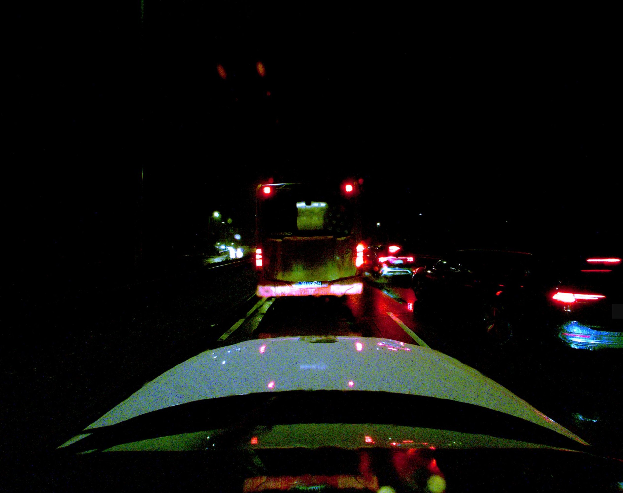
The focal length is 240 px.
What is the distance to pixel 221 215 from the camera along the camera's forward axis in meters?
65.1

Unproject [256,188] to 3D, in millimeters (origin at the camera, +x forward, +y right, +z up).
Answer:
(5550, -1277, 1332)

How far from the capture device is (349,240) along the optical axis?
5.50m

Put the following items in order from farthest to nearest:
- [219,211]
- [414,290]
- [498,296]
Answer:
1. [219,211]
2. [414,290]
3. [498,296]

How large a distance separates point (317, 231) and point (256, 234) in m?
1.41

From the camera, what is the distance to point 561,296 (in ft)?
9.52

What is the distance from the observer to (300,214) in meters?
5.53

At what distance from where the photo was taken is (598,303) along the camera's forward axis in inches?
109

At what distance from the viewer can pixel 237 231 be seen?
61.8 m

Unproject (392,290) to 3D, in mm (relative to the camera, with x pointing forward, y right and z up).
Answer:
(8000, 2751, -1471)

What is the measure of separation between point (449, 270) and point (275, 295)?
3.89 meters

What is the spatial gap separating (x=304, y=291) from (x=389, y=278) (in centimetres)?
568

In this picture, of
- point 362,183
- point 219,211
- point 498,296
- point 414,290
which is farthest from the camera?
point 219,211

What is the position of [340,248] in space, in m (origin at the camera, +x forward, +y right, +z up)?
(5.48, 0.66, -0.05)

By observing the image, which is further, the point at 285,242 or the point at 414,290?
the point at 414,290

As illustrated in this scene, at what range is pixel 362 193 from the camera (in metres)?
5.57

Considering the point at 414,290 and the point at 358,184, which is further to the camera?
the point at 414,290

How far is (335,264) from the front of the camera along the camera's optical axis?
5503 mm

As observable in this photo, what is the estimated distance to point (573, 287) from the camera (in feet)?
9.16

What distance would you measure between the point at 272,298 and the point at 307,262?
1.16 meters

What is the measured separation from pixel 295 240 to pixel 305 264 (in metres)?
0.60

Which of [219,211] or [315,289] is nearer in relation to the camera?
[315,289]

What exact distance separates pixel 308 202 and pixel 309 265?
1435 millimetres
